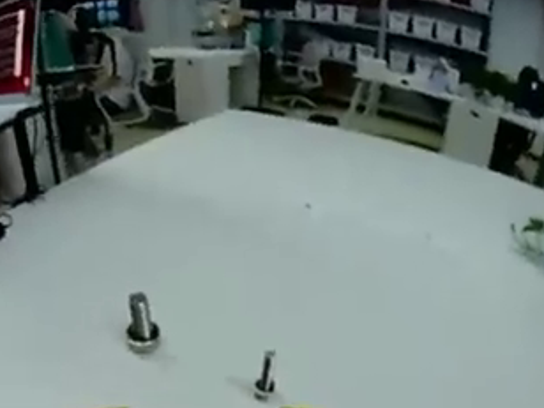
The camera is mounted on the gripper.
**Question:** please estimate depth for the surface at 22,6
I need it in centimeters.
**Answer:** approx. 58.5 cm

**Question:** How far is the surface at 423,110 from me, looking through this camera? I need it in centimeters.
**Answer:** approx. 459.0 cm

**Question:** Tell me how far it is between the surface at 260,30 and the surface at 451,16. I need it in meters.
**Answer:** approx. 2.712 m

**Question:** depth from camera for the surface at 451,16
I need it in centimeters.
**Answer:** approx. 422.8 cm

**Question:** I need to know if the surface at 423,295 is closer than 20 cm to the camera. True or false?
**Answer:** false

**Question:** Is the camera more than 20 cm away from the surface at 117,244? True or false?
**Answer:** true

